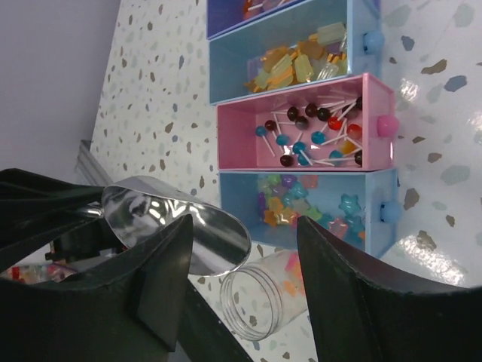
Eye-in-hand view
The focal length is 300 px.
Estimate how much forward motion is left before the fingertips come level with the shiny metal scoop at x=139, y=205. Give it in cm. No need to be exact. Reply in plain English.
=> The shiny metal scoop at x=139, y=205: 4 centimetres.
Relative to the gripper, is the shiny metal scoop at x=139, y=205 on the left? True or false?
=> true
